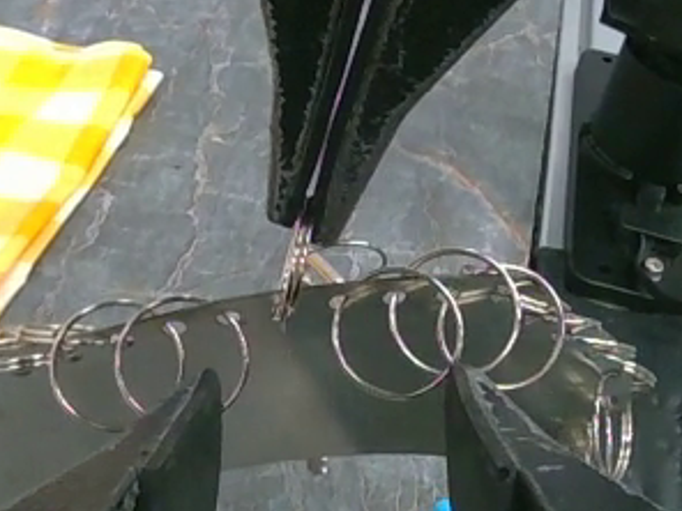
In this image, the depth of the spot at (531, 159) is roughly 45.0 cm.
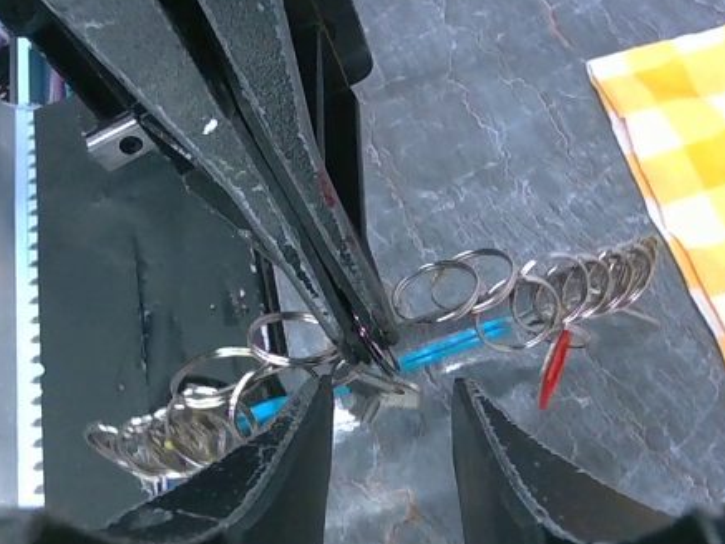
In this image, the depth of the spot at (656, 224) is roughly 30.1 cm.
